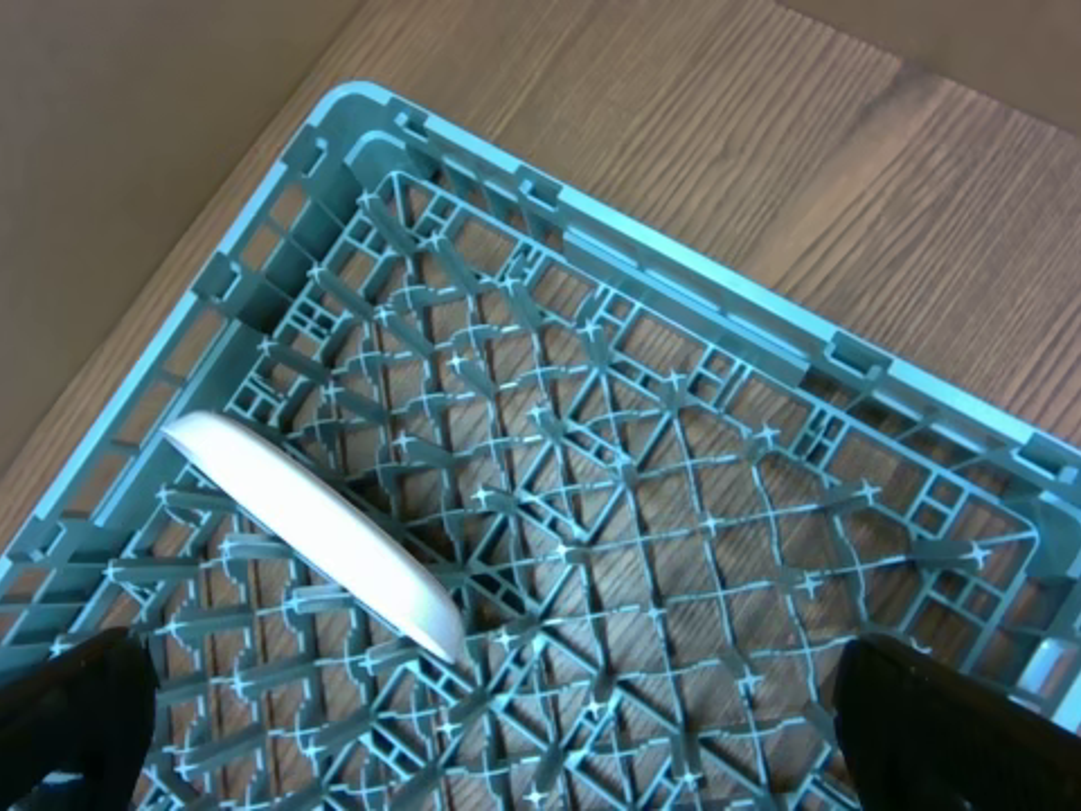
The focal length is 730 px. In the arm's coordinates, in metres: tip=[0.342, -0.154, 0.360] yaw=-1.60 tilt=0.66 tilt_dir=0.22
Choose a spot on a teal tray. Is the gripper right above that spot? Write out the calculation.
Teal tray: pixel (692, 492)
Spot straight below the gripper: (608, 580)
Offset right in the image ≈ 0.052 m
Offset up in the image ≈ 0.052 m
Image right, in the arm's axes = (cos(yaw), sin(yaw)) = (cos(-1.60), sin(-1.60)) = (-0.029, -1.000)
Image up, in the arm's axes = (-sin(yaw), cos(yaw)) = (1.000, -0.029)
Move = offset right × image right + offset up × image up = 0.052 × (-0.029, -1.000) + 0.052 × (1.000, -0.029) = (0.050, -0.054) m
Goal = tip + move = (0.342, -0.154) + (0.050, -0.054) = (0.392, -0.208) m
Length of the move = √(0.050² + (-0.054)²) = 0.074 m
Lined up (within 0.02 m)? 0.074 ≥ 0.02, so no
